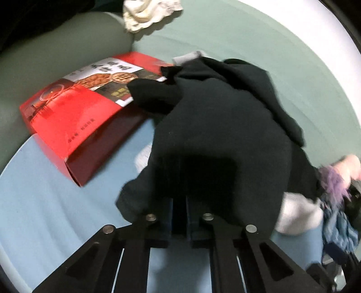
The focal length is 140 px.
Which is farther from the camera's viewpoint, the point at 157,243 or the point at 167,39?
the point at 167,39

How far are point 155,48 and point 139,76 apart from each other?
19.4 cm

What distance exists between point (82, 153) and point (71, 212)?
0.289 ft

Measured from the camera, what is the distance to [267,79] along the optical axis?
167 mm

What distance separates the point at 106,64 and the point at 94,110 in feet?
0.551

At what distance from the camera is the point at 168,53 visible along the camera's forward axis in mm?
330

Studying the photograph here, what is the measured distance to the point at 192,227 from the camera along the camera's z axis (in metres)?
0.073

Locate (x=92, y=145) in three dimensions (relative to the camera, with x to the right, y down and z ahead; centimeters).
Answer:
(-10.4, -0.9, 14.5)

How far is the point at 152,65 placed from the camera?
29.0 centimetres

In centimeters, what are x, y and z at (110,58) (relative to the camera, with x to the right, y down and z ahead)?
(-16.7, -23.4, 25.8)

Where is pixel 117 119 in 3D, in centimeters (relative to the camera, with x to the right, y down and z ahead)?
(-8.3, -4.6, 17.4)

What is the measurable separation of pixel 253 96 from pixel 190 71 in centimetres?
8.9

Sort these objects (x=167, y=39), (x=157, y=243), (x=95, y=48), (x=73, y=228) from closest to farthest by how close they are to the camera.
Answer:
(x=157, y=243) → (x=73, y=228) → (x=95, y=48) → (x=167, y=39)

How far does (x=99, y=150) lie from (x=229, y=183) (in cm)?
16.2

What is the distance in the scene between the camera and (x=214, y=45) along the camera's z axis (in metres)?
0.278

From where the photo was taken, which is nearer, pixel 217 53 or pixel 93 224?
pixel 93 224

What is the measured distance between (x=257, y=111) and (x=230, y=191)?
0.091 meters

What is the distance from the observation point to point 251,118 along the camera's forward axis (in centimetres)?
12.3

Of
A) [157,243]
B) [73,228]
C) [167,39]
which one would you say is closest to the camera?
[157,243]

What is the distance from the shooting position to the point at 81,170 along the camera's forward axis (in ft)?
0.479

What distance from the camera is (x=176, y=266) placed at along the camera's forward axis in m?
0.137

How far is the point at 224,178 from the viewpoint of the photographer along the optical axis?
0.108 metres
